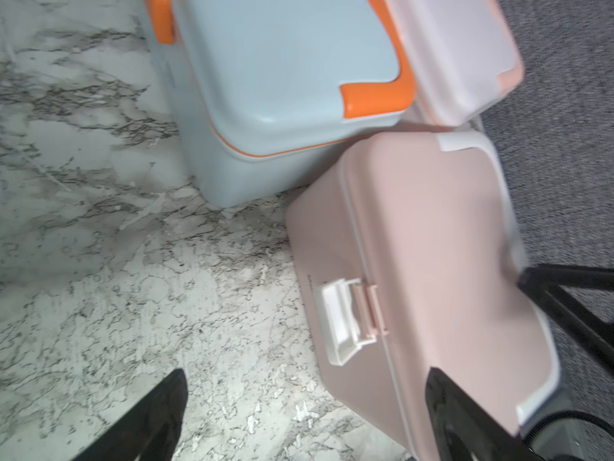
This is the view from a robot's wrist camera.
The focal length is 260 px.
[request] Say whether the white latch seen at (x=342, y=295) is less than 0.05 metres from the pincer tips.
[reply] no
